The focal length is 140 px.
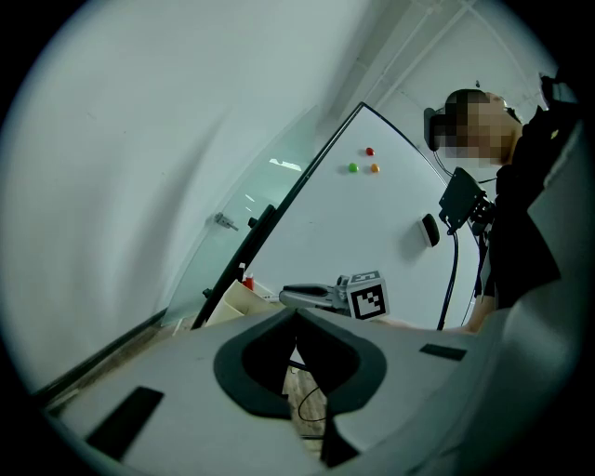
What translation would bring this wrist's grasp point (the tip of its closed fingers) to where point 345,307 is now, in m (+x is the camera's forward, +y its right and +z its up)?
(0.100, 0.072, -0.061)

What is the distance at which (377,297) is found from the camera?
0.191 meters

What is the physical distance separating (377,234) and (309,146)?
1159mm

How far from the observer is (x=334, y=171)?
1.126ft

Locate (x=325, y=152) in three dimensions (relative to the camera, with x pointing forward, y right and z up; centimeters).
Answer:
(34.4, 7.9, 23.1)

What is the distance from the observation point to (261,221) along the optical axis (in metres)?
0.301

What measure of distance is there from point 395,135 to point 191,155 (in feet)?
2.485

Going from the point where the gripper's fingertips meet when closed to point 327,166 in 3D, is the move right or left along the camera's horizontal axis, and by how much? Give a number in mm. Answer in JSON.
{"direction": "right", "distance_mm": 73}

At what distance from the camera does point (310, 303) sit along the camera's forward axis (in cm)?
22.9

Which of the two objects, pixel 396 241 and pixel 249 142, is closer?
pixel 396 241

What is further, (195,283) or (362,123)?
(195,283)

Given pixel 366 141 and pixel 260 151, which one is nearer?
pixel 366 141

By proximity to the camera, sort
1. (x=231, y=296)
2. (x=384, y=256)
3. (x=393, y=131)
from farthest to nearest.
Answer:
(x=393, y=131), (x=384, y=256), (x=231, y=296)

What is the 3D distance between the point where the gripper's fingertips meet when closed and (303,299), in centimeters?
14.0

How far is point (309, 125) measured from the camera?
3.715 ft

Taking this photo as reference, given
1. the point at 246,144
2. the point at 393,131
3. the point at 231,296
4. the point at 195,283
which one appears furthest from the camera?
the point at 195,283

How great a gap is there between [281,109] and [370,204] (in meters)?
0.880

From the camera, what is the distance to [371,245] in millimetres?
345

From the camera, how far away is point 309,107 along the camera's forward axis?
1030 millimetres

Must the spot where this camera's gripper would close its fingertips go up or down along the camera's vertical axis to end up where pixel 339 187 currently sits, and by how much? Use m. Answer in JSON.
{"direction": "up", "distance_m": 0.184}

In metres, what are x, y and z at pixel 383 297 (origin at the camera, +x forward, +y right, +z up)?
(0.190, 0.135, -0.093)

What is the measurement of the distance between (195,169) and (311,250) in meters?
0.565

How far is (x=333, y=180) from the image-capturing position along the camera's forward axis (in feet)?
1.119

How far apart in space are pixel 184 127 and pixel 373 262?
2.252 ft

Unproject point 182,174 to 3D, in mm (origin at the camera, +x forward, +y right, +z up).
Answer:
(420, -433, 241)

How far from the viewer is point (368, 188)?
13.93 inches

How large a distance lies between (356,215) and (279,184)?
81.5cm
